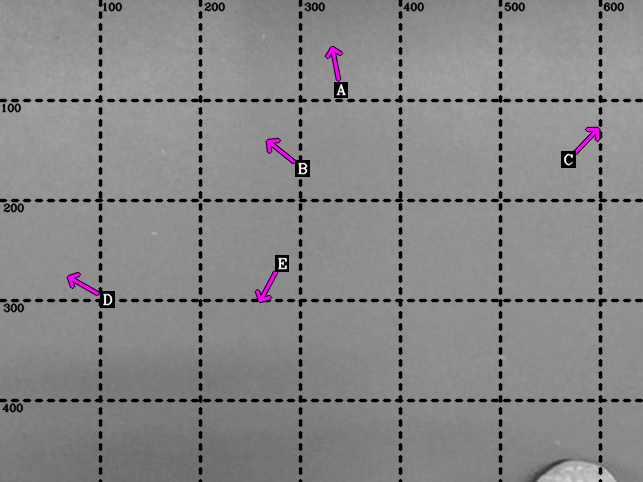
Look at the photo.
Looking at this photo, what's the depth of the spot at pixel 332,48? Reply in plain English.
56.3 centimetres, roughly.
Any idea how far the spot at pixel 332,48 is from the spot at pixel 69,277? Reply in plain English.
It's about 27.7 centimetres.
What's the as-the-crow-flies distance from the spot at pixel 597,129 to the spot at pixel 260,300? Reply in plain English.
29.4 centimetres or so.
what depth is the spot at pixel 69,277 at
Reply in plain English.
Somewhere near 60.1 centimetres.
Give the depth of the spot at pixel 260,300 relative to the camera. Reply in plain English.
It's about 59.0 centimetres away.
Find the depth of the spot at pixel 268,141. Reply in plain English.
Approximately 57.5 centimetres.
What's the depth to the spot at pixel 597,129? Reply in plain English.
It's 55.3 centimetres away.
